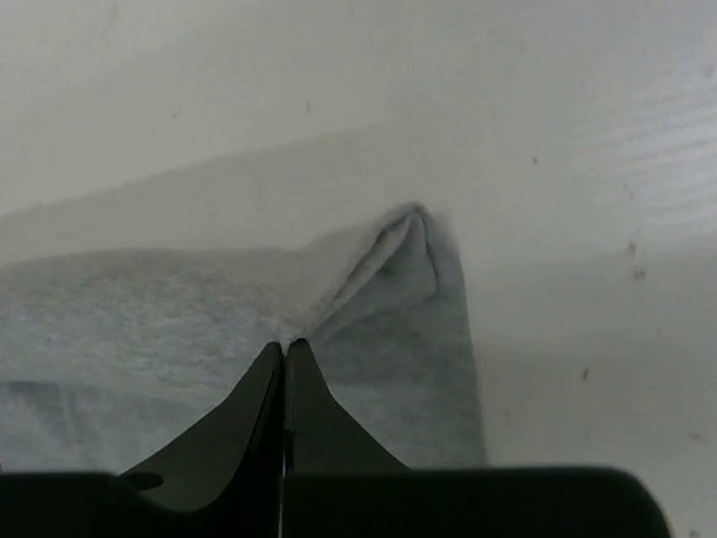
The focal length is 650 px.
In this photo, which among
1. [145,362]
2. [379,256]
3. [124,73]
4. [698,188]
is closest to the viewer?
[698,188]

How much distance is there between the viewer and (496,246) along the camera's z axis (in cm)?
22.5

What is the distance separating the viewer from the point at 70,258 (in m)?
0.338

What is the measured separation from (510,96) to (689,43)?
53 millimetres

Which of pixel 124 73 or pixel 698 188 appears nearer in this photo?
pixel 698 188

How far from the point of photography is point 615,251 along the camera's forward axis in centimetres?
20.7

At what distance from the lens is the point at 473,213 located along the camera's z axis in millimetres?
228

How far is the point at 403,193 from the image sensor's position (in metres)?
0.241

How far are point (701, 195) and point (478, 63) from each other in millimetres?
82

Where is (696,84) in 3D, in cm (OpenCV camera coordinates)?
(9.7, -5.3, 19.4)

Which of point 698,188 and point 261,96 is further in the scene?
point 261,96

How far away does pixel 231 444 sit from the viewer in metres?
0.087

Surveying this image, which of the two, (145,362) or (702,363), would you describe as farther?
(145,362)

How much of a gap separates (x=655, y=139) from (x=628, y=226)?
27 millimetres

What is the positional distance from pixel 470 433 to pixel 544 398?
0.029 meters

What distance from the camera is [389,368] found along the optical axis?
0.795 feet

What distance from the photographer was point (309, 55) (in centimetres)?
25.8

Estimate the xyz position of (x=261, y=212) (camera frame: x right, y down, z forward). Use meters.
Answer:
(-0.041, -0.024, 0.274)

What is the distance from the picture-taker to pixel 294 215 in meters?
0.265

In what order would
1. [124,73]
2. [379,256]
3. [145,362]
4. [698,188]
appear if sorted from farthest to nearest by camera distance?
[124,73], [145,362], [379,256], [698,188]

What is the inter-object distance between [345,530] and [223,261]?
260 millimetres

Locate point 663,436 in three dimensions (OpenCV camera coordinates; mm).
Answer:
(92, 51, 203)

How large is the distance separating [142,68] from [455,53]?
159 mm
